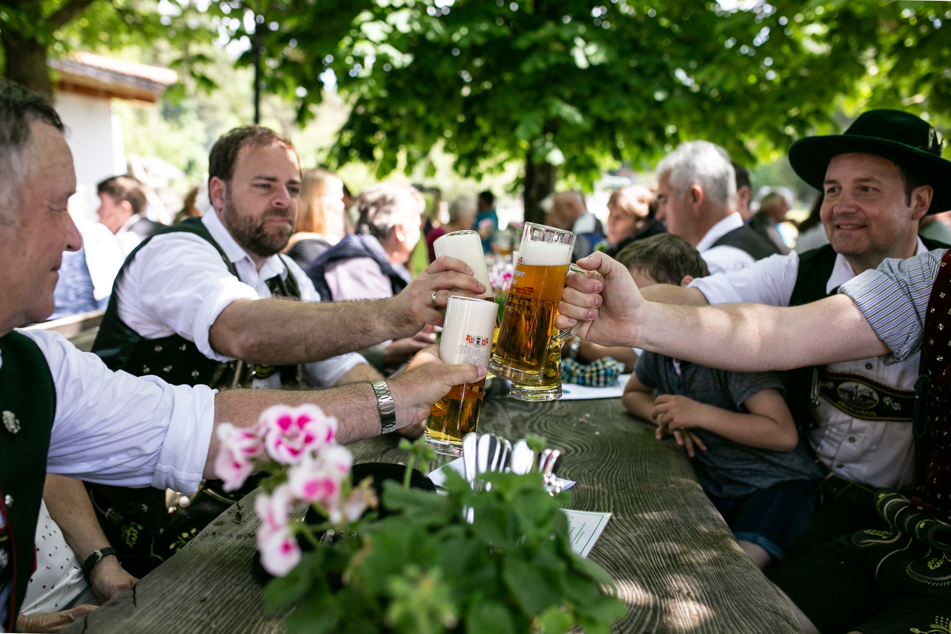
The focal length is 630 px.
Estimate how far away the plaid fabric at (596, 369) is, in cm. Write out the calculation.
Opposite edges: (561, 371), (623, 371)
Actual size ≈ 30.2 cm
Apparent size = 623 - 561 = 62 px
Distance from the camera = focal length * actual size / apparent size = 630 * 30.2 / 62 = 306.9 cm
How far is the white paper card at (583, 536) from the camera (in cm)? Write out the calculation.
Opposite edges: (585, 511), (585, 558)
Actual size ≈ 10.9 cm
Apparent size = 558 - 511 = 47 px
Distance from the camera = focal length * actual size / apparent size = 630 * 10.9 / 47 = 146.1 cm
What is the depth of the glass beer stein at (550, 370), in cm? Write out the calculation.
Opposite edges: (553, 346), (553, 400)
Actual size ≈ 15.0 cm
Apparent size = 400 - 346 = 54 px
Distance from the camera = focal length * actual size / apparent size = 630 * 15.0 / 54 = 175.0 cm
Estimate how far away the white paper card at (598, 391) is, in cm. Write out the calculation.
Opposite edges: (562, 393), (626, 384)
Actual size ≈ 29.7 cm
Apparent size = sqrt((626 - 562)^2 + (393 - 384)^2) = 65 px
Distance from the camera = focal length * actual size / apparent size = 630 * 29.7 / 65 = 287.9 cm
